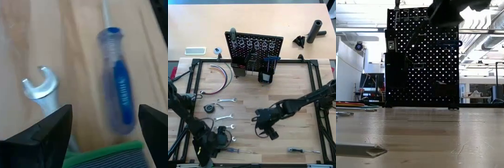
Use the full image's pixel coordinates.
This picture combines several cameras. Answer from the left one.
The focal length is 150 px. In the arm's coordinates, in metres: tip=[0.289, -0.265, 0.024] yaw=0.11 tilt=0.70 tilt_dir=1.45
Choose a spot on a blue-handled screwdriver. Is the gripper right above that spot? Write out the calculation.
Blue-handled screwdriver: at (121, 97)
Spot straight below the gripper: (98, 117)
Error right in the picture ≈ 0.015 m
Error up in the picture ≈ 0.013 m
Picture right, in the arm's axes = (cos(yaw), sin(yaw)) = (cos(0.11), sin(0.11)) = (0.994, 0.110)
Picture up, in the arm's axes = (-sin(yaw), cos(yaw)) = (-0.110, 0.994)
Move = error right · picture right + error up · picture up = 0.015 · (0.994, 0.110) + 0.013 · (-0.110, 0.994) = (0.013, 0.015) m
Goal = tip + move = (0.289, -0.265) + (0.013, 0.015) = (0.302, -0.250) m
Length of the move = √(0.013² + 0.015²) = 0.01985 m
Lined up (within 0.02 m)? 0.01985 < 0.02, so yes
